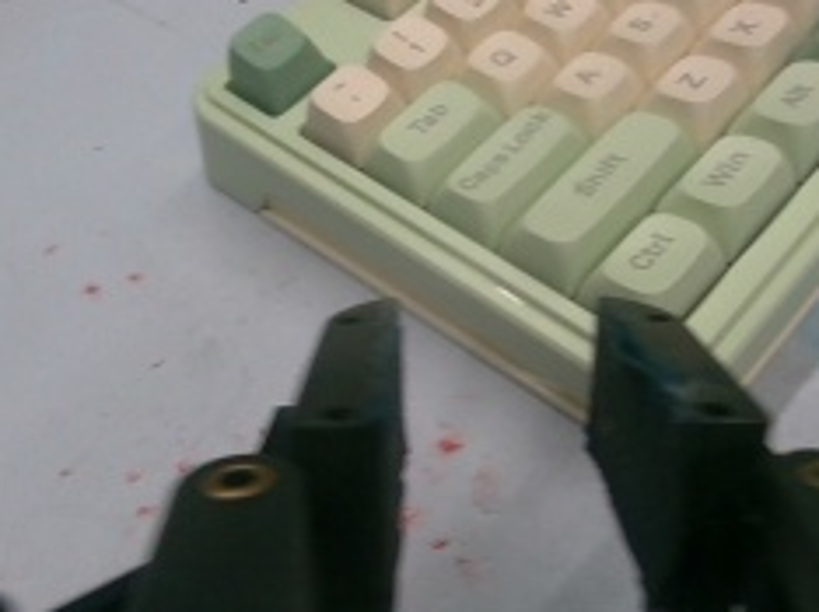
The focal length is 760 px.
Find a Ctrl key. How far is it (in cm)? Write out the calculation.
Pixel: (663, 267)
Endpoints: (617, 245), (691, 309)
Apparent span = sqrt((691 - 617)**2 + (309 - 245)**2) = 98 px
Physical span ~ 1.7 cm
Depth = focal length * physical span / apparent span = 760 * 1.7 / 98 = 13.2 cm
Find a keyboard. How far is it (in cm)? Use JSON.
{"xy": [544, 152], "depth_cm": 14.8}
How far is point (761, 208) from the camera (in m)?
0.138
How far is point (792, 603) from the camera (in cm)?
7.1
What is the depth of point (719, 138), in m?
0.149
